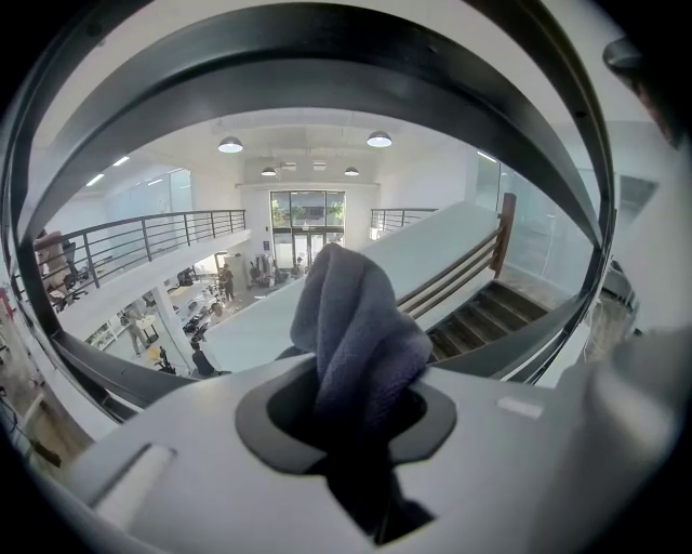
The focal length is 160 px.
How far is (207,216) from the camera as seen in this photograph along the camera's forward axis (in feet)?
11.094

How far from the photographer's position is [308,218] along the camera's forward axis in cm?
614.4

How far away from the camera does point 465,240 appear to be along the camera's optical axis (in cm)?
150.0

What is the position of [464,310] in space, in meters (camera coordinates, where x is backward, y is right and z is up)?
(-1.674, 1.402, -0.378)

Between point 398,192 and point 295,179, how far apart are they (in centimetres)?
355.9

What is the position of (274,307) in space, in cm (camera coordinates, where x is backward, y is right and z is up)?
(-143.0, -65.9, -27.5)

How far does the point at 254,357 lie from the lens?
1.588 meters

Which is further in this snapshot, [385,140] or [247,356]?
[385,140]

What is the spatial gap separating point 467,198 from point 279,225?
6.052m

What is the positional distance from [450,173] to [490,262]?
1722 mm

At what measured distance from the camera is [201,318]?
312.5cm

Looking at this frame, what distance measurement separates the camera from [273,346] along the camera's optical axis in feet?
5.144

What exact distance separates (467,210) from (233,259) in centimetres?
721.9

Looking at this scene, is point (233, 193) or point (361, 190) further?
point (361, 190)

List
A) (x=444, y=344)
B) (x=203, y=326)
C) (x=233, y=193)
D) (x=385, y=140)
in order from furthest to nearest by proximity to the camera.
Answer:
(x=233, y=193)
(x=203, y=326)
(x=385, y=140)
(x=444, y=344)

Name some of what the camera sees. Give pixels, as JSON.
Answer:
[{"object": "grey-blue cloth", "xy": [357, 325]}]

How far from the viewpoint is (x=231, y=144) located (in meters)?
1.852

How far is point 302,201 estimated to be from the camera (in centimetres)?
585.5
